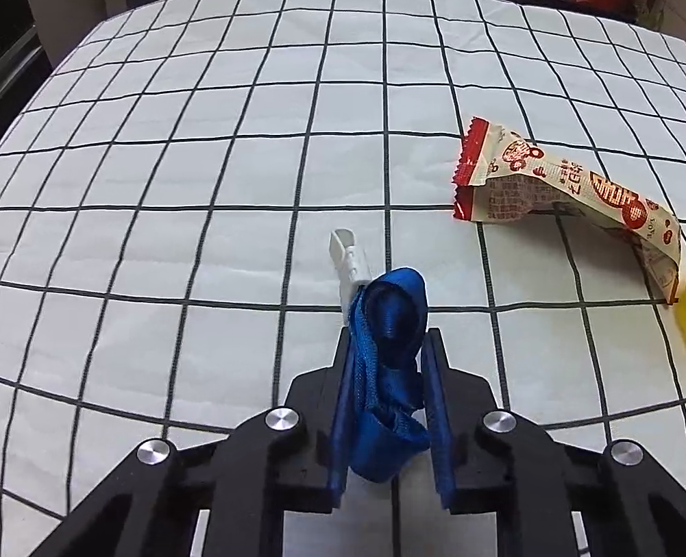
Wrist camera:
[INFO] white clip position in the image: (347, 260)
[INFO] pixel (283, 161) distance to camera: 0.188 m
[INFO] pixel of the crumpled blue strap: (390, 325)
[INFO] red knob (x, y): Not in the image
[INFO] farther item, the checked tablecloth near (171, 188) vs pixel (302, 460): The checked tablecloth near (171, 188)
